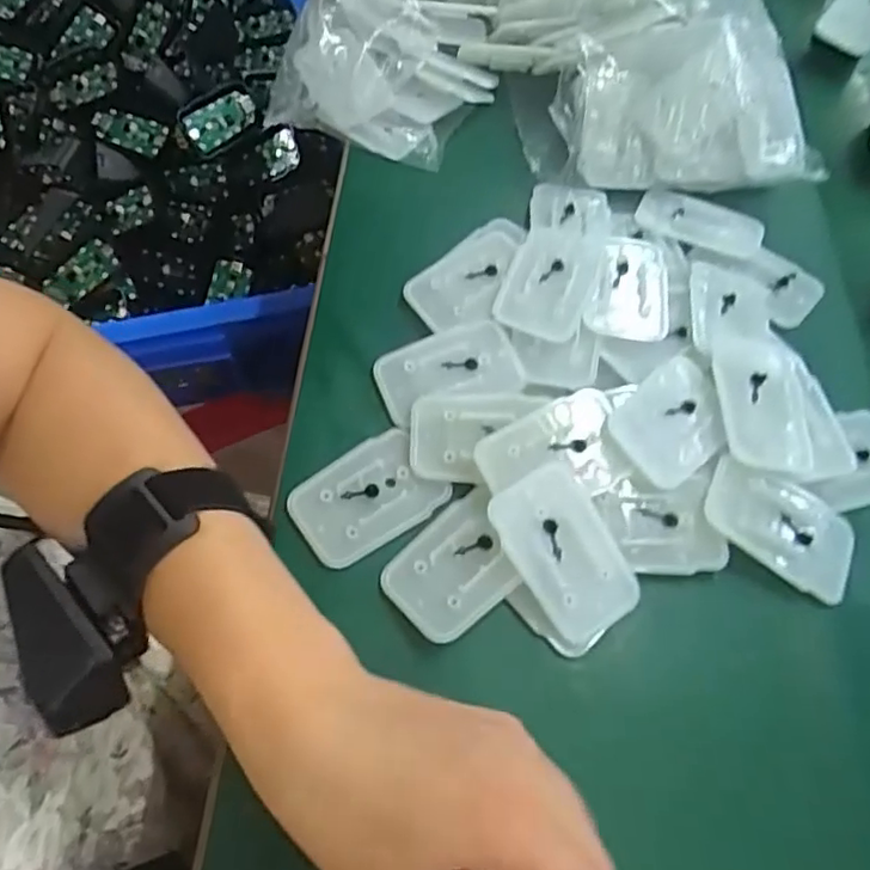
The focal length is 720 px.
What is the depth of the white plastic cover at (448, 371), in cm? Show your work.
Edges: (380, 394), (514, 350)
Physical size ≈ 7.0 cm
Size in pixels = √((514 − 380)² + (394 − 350)²) = 141 px
Distance = focal length × physical size ÷ size in pixels = 720 × 7.0 ÷ 141 = 35.7 cm
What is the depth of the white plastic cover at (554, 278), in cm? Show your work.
Edges: (566, 229), (528, 335)
Physical size ≈ 5.9 cm
Size in pixels = √((566 − 528)² + (335 − 229)²) = 113 px
Distance = focal length × physical size ÷ size in pixels = 720 × 5.9 ÷ 113 = 37.6 cm
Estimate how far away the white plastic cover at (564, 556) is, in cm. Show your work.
Edges: (518, 480), (608, 629)
Physical size ≈ 7.4 cm
Size in pixels = √((608 − 518)² + (629 − 480)²) = 174 px
Distance = focal length × physical size ÷ size in pixels = 720 × 7.4 ÷ 174 = 30.6 cm
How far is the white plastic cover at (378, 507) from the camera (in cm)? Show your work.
Edges: (323, 566), (448, 483)
Physical size ≈ 6.8 cm
Size in pixels = √((448 − 323)² + (566 − 483)²) = 150 px
Distance = focal length × physical size ÷ size in pixels = 720 × 6.8 ÷ 150 = 32.6 cm
